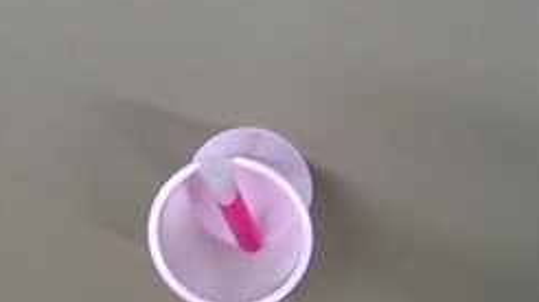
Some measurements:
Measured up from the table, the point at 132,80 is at 0.0 cm.
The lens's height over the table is 53.6 cm.
